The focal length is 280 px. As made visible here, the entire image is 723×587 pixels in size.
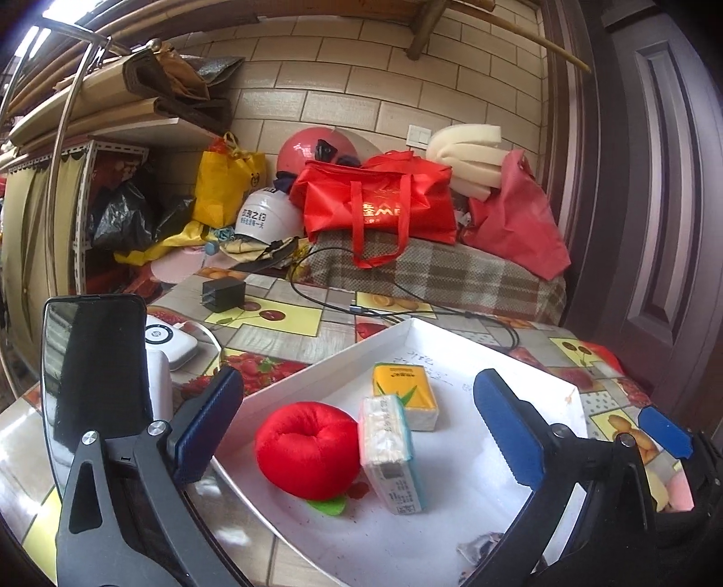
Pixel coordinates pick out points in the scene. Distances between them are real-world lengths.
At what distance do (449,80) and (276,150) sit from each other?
714 millimetres

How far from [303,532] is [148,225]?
2.740ft

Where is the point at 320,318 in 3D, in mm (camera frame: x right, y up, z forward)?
(-58, -35, 423)

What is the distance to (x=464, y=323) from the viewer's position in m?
0.515

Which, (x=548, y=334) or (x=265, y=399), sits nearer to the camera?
(x=265, y=399)

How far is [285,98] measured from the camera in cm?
80.8

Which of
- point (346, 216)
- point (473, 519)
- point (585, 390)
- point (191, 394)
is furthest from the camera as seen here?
point (346, 216)

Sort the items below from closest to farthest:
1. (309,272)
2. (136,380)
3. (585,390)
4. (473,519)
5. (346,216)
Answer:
(136,380) < (473,519) < (585,390) < (346,216) < (309,272)

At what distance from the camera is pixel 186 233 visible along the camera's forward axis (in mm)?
674

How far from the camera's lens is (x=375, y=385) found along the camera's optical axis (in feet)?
0.808

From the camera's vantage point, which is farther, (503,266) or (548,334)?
(503,266)

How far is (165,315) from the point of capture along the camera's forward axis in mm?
312

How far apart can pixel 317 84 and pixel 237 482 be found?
111.0cm

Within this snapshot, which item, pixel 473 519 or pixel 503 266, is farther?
pixel 503 266

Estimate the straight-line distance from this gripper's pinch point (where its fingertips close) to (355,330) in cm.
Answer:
27.8

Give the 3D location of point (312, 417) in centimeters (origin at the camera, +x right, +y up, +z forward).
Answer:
(-2.8, -7.5, 15.8)

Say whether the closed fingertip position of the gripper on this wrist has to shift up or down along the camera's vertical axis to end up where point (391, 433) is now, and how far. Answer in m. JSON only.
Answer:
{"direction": "down", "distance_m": 0.034}

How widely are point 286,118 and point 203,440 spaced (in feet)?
3.435

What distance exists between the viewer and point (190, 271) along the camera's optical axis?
0.637 m

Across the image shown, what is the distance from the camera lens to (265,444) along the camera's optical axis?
134 millimetres

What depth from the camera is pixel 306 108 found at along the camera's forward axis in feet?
2.708

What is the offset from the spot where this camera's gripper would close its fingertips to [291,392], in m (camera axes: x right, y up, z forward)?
(-0.053, -0.042, 0.077)

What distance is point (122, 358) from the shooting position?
97 mm

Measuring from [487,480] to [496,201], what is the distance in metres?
0.681

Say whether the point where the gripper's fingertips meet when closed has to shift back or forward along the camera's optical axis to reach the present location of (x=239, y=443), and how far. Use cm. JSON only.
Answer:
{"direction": "forward", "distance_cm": 3.5}

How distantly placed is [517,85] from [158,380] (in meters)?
1.391

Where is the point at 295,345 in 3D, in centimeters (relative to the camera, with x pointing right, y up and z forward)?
(-7.8, -6.1, 33.6)
